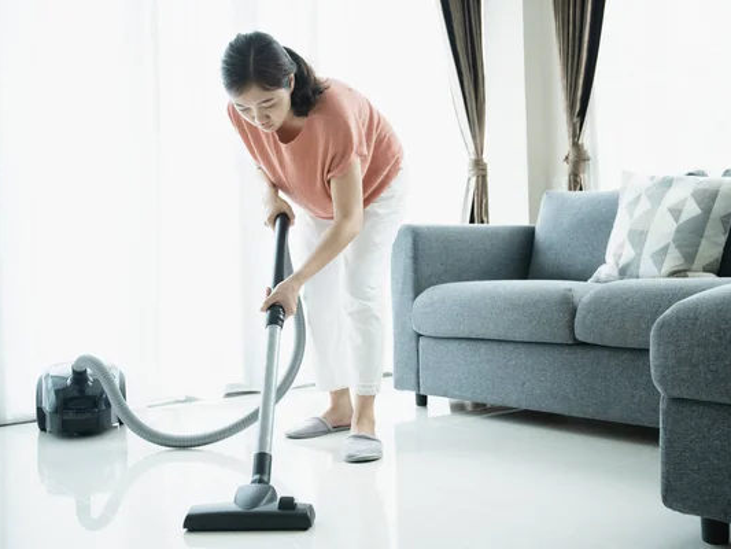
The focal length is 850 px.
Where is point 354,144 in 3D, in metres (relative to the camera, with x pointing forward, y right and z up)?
(2.00, -0.03, 0.31)

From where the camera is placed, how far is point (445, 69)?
4.18 metres

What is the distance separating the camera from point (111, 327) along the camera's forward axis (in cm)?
306

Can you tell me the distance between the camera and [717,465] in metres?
1.31

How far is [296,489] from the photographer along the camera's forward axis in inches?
74.3

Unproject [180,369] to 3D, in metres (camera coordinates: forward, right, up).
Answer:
(3.24, -0.71, -0.36)

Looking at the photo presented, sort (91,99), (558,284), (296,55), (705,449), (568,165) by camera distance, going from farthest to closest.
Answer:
(568,165), (91,99), (558,284), (296,55), (705,449)

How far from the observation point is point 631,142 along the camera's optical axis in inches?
150

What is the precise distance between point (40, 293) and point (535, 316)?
1.68m

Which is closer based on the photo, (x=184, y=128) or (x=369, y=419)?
(x=369, y=419)

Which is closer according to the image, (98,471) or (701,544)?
(701,544)

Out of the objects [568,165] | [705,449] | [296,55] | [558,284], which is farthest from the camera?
[568,165]

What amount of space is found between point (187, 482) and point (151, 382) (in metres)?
1.18

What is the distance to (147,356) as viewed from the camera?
3.12 m

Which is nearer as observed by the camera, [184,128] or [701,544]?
[701,544]

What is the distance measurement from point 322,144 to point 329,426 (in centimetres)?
93

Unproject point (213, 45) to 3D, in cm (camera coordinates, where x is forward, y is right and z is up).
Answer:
(333, -60, 90)

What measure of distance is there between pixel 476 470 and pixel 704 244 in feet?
3.49

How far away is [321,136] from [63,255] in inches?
54.4

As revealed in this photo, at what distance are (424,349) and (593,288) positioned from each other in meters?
0.69

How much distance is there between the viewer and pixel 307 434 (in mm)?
2479

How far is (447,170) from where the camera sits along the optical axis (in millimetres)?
4183

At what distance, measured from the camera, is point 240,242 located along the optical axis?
11.1 ft
